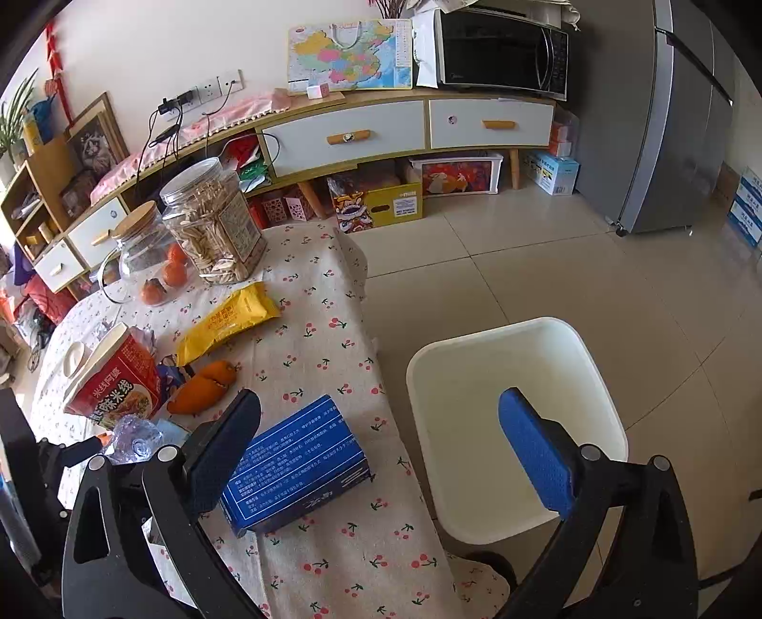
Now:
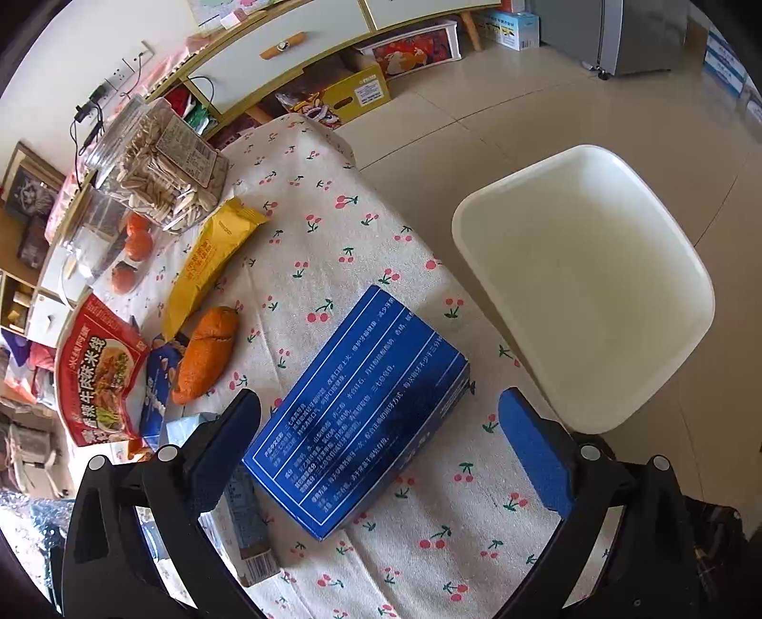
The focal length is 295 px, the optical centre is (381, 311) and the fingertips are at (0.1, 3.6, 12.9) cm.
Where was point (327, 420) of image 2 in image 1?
[272, 460]
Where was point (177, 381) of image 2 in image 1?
[175, 396]
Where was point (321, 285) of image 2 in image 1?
[299, 378]
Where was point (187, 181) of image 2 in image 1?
[232, 252]
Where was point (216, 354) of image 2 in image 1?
[212, 392]
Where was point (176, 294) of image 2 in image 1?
[195, 335]
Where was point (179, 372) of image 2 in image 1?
[180, 391]
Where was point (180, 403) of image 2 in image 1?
[172, 412]
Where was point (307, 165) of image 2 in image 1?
[322, 281]
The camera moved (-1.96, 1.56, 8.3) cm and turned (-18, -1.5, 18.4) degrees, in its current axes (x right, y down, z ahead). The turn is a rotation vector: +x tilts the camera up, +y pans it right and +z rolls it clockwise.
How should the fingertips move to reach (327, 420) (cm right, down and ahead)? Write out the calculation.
In image 1: (272, 460)
Lens distortion: too large to triangulate
Depth: about 11.7 cm
Right of the camera: about -2.3 cm
Down from the camera: about 4.6 cm
From the fingertips = (right, down, depth) - fingertips = (-2.3, 4.6, 11.7) - (0.1, 3.6, 12.9) = (-2.4, 1.0, -1.2) cm
Between the fingers? maybe
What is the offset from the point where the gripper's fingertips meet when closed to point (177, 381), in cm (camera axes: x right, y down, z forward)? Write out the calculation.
In image 1: (175, 396)
Lens distortion: large, but it mostly cancels out here
With the camera's turn undone = (175, 396) rotated by (18, 1.5, -18.4) degrees = (220, 356)
Parallax in x = 220 - 177 = 43 px
Pixels from centre = 220 - 381 = -161 px
Depth = (focal length * move right - pixels from centre * move ahead) / parallax = (295 * (-1.96) - (-161) * 8.3) / 43 = (-578.2 - (-1336.3)) / 43 = 758.1 / 43 = 17.6 cm
Right of the camera: about -15.2 cm
Down from the camera: about 5.3 cm
From the fingertips = (right, down, depth) - fingertips = (-15.2, 5.3, 17.6) - (0.1, 3.6, 12.9) = (-15.3, 1.7, 4.7) cm
Between the fingers? no
